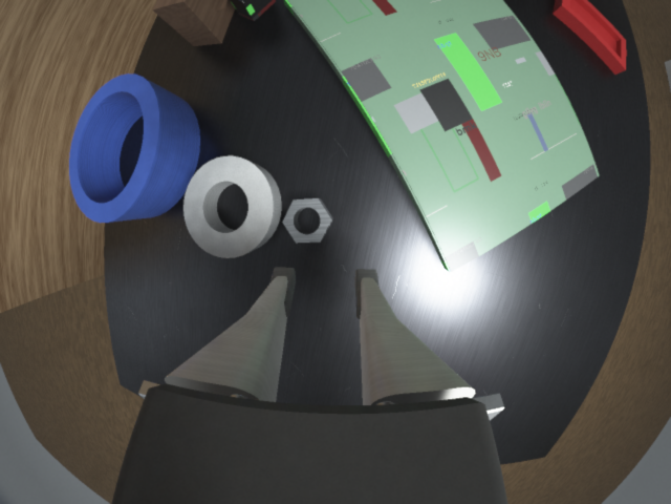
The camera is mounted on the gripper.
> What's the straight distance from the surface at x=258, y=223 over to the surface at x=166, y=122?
86 millimetres.
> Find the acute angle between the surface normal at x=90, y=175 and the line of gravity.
90°.
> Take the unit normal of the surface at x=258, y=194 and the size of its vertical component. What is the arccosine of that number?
0°.
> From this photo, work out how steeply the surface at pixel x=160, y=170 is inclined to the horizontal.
90°.
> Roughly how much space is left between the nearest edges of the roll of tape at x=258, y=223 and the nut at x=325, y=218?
6 millimetres.
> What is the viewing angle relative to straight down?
10°.
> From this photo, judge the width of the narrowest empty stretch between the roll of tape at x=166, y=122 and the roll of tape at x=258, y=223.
11 millimetres.
